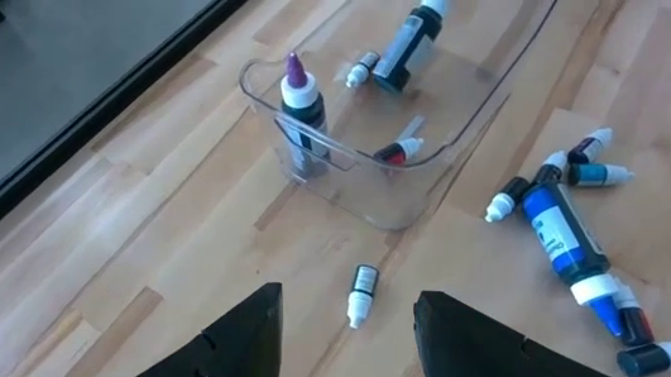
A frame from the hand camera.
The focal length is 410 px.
<question>If the end effector travels 6 inches straight along where it's pointed, does it stop short of the purple-capped bottle seen at (302,106)?</question>
<answer>yes</answer>
<question>If the end effector travels 3.3 inches straight along where it's pointed, does it stop short of the large blue-labelled bottle seen at (559,228)?</question>
<answer>yes</answer>
<question>How much should the claw move across and up or down to aim at the purple-capped bottle seen at (302,106)? Use a full sentence.</question>
<answer>Move 0.8 inches to the left and 1.5 inches up to align with the purple-capped bottle seen at (302,106).</answer>
